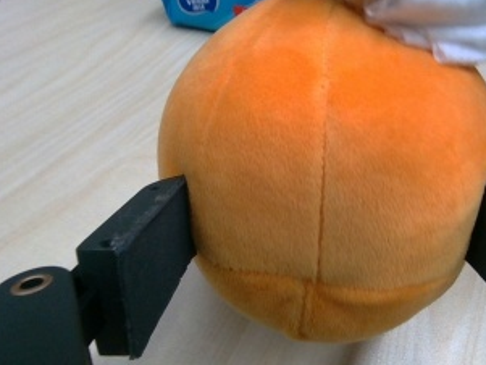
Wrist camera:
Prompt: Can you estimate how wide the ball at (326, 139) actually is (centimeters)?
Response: Around 8.0 cm across.

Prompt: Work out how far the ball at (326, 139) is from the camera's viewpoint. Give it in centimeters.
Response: I'd say 6.8 cm.

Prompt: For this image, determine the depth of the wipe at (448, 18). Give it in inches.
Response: 3.5 in.

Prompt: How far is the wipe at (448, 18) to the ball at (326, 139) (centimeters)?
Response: I'd say 5.0 cm.

